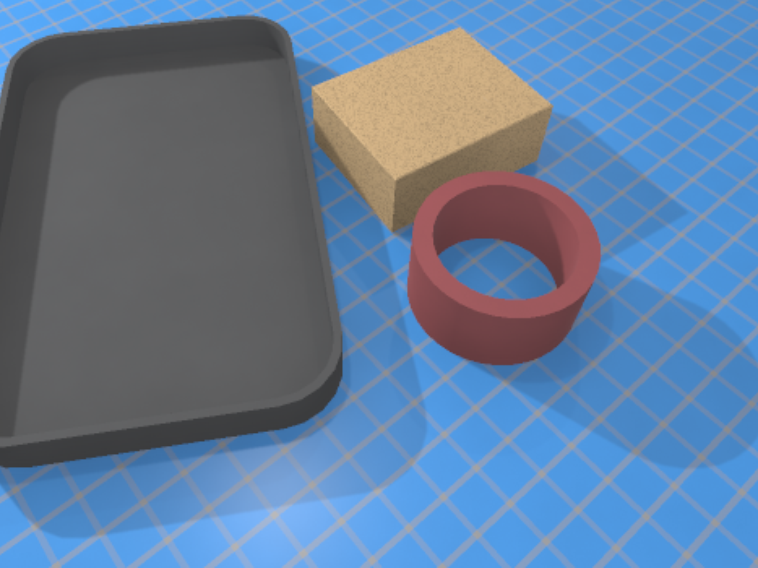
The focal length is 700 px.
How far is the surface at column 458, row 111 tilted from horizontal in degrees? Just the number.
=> 0
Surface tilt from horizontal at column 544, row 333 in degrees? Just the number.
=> 90
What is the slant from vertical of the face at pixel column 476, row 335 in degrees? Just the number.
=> 0
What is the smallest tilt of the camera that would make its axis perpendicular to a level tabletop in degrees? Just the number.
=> 34
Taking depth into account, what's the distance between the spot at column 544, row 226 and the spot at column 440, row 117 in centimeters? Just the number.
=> 9
